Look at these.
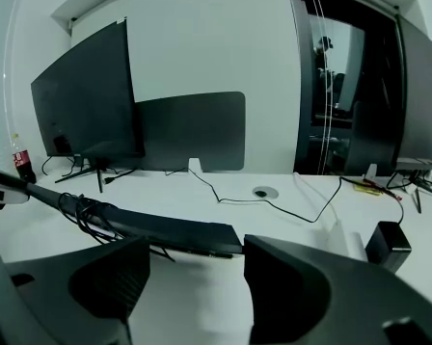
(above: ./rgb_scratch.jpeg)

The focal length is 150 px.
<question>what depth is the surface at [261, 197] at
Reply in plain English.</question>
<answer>Around 13.9in.</answer>
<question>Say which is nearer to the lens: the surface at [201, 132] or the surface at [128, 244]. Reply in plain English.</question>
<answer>The surface at [128, 244], I think.</answer>
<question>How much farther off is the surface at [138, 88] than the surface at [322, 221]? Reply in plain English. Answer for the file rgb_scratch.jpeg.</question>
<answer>My estimate is 12.7in.</answer>
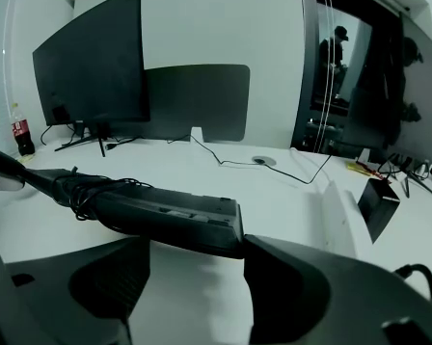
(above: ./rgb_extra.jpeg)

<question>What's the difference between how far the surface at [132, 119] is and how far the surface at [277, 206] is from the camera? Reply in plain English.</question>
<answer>It's 4.8in farther away.</answer>
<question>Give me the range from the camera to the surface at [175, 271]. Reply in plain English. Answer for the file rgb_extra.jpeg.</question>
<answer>5.5in, roughly.</answer>
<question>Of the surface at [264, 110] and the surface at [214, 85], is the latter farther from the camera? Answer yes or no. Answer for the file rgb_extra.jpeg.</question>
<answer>no</answer>
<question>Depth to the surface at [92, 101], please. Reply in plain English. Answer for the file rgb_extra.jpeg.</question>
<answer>The depth is 13.5in.</answer>
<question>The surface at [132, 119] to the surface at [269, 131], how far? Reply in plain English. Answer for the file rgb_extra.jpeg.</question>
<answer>I'd say 22.7in.</answer>
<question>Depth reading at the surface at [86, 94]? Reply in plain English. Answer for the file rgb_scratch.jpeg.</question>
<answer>It's about 11.6in away.</answer>
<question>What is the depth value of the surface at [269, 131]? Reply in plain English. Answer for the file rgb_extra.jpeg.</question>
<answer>26.1in, roughly.</answer>
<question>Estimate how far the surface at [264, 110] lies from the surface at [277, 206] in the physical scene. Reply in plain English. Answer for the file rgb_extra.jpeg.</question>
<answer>Somewhere around 20.4in.</answer>
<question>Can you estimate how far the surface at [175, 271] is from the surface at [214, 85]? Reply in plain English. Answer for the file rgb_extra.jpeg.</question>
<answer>Approximately 17.9in.</answer>
